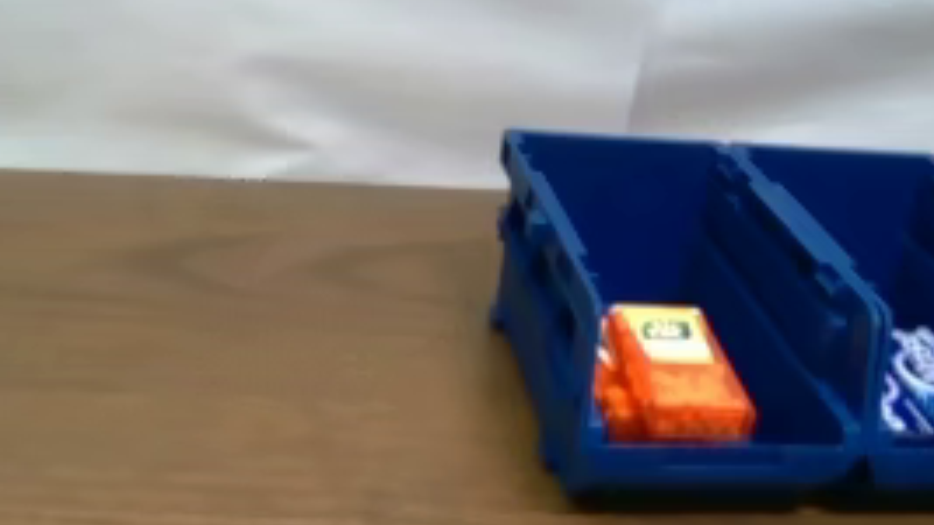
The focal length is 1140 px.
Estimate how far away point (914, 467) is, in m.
0.387
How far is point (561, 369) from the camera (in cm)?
40.6
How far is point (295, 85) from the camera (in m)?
0.592
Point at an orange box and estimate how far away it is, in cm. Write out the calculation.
Location: (673, 372)
Edge pixels: (642, 307), (708, 439)
Size in the image = √((708 − 642)² + (439 − 307)²) = 148 px
Actual size ≈ 5.5 cm
Depth = focal length × actual size ÷ size in the image = 1140 × 5.5 ÷ 148 = 42.4 cm
